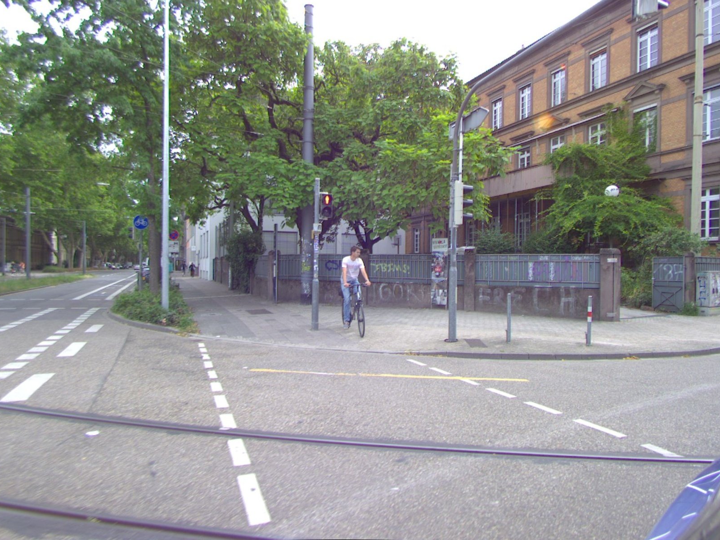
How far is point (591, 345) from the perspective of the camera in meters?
9.07

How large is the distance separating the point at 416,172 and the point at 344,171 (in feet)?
7.79

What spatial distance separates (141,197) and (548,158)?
65.9 feet

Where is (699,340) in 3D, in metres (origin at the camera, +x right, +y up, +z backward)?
(7.15, -1.43, -9.73)

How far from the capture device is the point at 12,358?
7103 millimetres

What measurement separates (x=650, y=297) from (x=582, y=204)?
19.7ft

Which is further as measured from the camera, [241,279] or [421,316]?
[241,279]

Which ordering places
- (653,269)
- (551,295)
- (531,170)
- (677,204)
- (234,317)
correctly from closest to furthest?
1. (234,317)
2. (551,295)
3. (653,269)
4. (677,204)
5. (531,170)

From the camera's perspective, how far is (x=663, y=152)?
873 inches

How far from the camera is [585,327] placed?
11.2 m

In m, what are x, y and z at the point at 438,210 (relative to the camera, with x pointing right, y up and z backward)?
(2.21, 1.63, -12.82)

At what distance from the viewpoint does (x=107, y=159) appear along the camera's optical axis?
21.4 metres

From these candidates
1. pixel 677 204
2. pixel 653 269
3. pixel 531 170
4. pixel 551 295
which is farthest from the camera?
pixel 531 170

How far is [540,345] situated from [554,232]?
15.2 meters

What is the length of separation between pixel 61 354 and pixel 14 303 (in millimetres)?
12945

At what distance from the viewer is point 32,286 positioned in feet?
83.7

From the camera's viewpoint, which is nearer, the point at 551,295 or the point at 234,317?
the point at 234,317

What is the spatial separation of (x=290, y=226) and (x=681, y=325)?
11.5 m

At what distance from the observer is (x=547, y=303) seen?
43.2 ft

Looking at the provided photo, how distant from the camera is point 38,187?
38.8 metres

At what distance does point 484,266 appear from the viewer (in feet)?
45.7

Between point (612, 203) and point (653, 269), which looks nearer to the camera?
point (653, 269)

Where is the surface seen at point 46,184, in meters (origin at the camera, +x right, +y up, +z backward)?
(-29.11, 7.61, -40.28)
